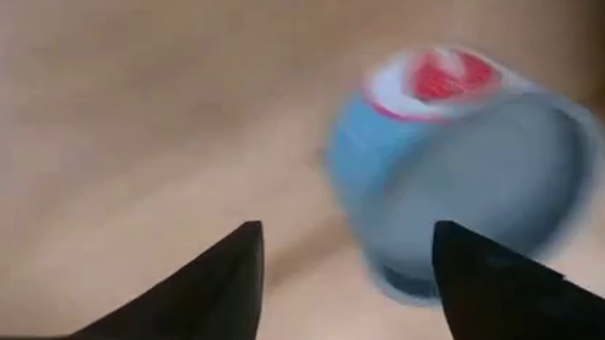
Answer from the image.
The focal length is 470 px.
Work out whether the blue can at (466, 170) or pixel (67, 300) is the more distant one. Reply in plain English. That's pixel (67, 300).
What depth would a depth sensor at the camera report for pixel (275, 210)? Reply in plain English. Estimated at 15.3 centimetres.
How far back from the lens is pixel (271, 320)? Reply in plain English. Pixel (271, 320) sits about 18.0 centimetres away.
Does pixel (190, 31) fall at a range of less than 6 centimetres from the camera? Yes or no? No
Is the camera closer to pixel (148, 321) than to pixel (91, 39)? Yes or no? Yes
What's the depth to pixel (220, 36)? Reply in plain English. I'd estimate 12.0 centimetres.
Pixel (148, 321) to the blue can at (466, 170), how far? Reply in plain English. Just about 8.4 centimetres.
